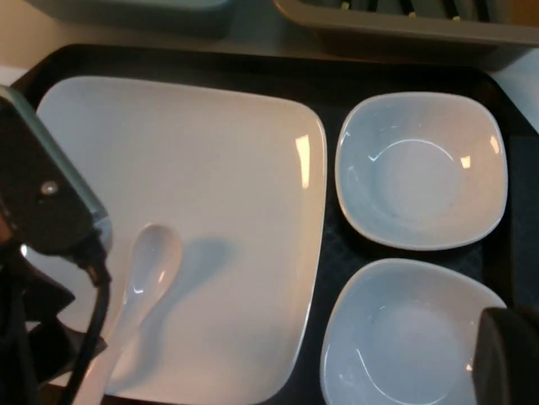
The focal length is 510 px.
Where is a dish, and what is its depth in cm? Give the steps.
Position in the image: (422, 173)
Edge pixels: (335, 171), (507, 171)
Size in pixels = 507 − 335 = 172 px
True size ≈ 12.7 cm
Distance = focal length × true size ÷ size in pixels = 510 × 12.7 ÷ 172 = 37.7 cm
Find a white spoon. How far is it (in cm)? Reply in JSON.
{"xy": [155, 265], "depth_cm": 38.5}
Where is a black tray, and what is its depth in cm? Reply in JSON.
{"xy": [502, 260], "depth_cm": 37.0}
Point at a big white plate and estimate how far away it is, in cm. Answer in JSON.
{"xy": [200, 159], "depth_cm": 40.9}
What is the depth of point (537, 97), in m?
0.429
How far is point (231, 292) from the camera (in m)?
0.383
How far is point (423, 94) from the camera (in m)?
0.395
